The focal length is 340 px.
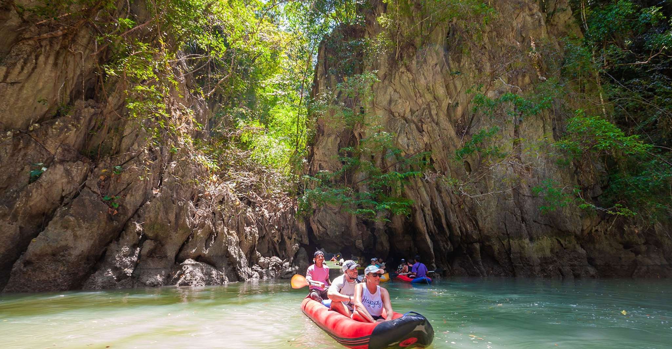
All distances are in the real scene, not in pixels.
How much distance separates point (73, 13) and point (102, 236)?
5948mm

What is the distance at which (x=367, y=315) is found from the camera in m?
4.36

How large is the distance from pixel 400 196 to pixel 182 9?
36.4 ft

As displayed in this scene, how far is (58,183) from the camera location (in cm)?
897

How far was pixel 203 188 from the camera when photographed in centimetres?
1186

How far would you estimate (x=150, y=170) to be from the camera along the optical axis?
10.5 meters

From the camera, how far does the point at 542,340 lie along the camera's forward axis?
4.42 m

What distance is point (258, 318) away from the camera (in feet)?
19.9

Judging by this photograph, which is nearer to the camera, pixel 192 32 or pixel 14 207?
pixel 14 207

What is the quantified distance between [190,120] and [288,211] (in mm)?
5712

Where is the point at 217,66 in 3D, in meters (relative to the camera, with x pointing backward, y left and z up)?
(-15.77, 5.50, 4.98)

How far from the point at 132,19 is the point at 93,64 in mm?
2040

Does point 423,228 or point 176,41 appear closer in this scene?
point 176,41

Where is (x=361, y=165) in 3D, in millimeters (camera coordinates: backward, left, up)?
(-16141, -1187, 411)

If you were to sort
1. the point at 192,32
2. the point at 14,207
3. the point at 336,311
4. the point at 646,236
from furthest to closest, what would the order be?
1. the point at 646,236
2. the point at 192,32
3. the point at 14,207
4. the point at 336,311

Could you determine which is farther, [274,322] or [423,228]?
[423,228]

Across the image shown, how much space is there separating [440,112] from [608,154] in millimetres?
6924

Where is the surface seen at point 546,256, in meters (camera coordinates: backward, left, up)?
(-14.04, -8.67, -3.38)

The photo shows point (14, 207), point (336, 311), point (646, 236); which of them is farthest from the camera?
point (646, 236)

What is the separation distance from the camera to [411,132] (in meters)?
15.9

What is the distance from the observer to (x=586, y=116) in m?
14.6

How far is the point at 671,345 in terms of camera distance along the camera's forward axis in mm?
4117

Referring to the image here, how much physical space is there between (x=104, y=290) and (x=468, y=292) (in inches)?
393
